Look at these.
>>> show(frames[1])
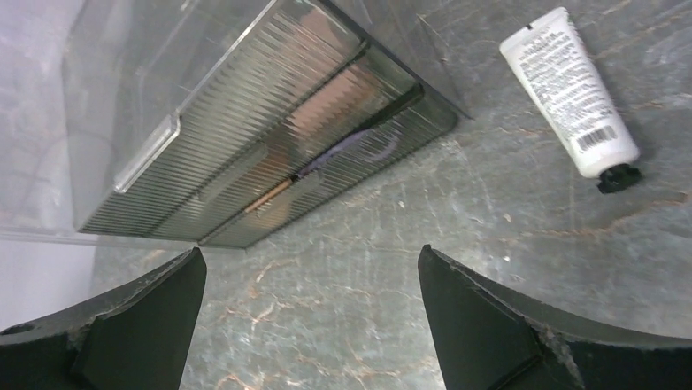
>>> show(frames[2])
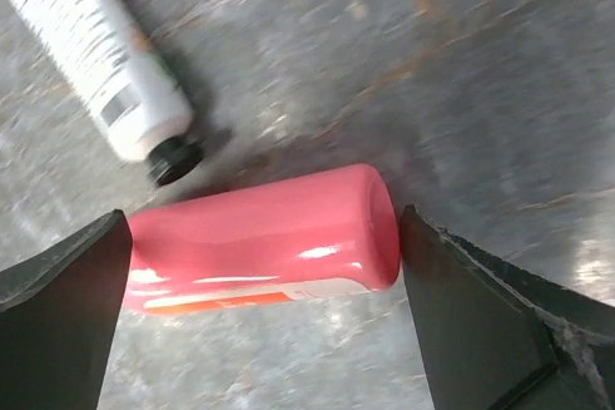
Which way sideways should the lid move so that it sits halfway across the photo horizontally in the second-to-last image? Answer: left
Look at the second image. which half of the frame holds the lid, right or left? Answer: left
